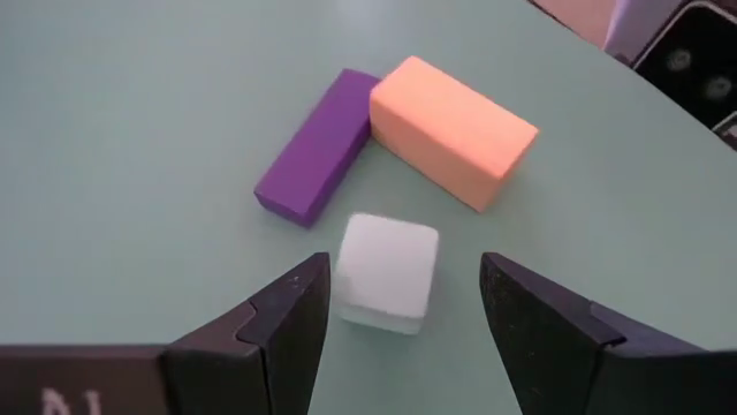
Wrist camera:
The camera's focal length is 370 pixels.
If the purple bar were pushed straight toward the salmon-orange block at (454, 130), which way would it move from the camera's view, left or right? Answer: right
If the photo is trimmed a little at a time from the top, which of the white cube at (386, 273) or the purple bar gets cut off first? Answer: the purple bar
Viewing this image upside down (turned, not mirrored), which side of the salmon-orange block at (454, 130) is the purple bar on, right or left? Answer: right
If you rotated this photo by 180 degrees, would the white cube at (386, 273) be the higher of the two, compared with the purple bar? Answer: yes
